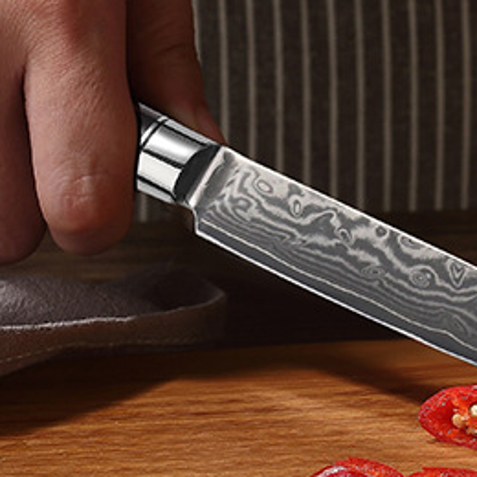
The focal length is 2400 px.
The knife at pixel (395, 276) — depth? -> I'd say 55.5 cm.
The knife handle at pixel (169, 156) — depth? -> I'd say 57.5 cm.
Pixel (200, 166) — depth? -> I'd say 57.2 cm.
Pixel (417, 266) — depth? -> I'd say 55.3 cm.
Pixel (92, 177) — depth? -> I'd say 57.0 cm.
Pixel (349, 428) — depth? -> I'd say 55.9 cm.
